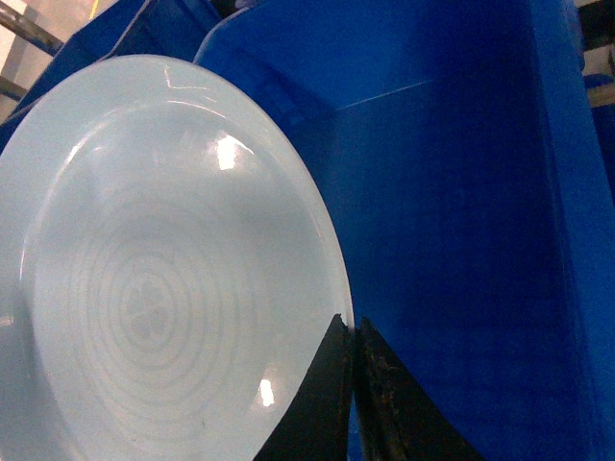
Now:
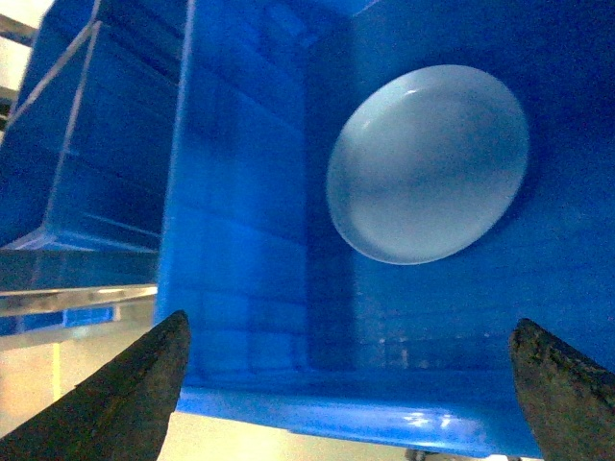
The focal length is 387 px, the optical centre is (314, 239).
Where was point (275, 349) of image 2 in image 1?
hidden
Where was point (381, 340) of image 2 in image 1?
hidden
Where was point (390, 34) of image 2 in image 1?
[365, 131]
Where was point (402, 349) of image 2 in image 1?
hidden
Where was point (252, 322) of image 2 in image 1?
hidden
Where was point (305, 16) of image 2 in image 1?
[295, 98]
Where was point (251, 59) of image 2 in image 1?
hidden
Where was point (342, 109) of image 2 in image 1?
hidden
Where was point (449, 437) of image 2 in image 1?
out of view
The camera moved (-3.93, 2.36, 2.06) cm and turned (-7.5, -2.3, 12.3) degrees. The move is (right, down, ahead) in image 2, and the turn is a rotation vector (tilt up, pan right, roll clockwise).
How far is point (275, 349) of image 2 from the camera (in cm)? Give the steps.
In image 1: hidden, so can't triangulate
Estimated depth ≈ 33.8 cm
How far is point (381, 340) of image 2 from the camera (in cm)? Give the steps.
In image 1: hidden, so can't triangulate
Estimated depth ≈ 33.9 cm
